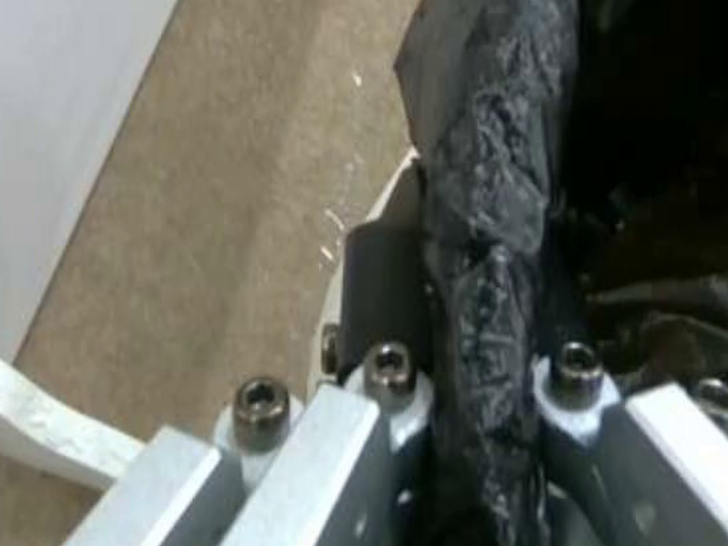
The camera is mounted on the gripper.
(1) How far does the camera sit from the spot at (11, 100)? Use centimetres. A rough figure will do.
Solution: 40 centimetres
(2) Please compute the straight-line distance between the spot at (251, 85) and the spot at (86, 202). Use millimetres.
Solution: 177 millimetres
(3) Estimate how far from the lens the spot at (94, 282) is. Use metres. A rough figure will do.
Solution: 0.54 metres
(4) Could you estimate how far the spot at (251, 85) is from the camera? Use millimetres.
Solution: 636 millimetres
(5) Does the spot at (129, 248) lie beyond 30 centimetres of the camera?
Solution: Yep
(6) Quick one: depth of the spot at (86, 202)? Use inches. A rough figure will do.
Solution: 22 inches
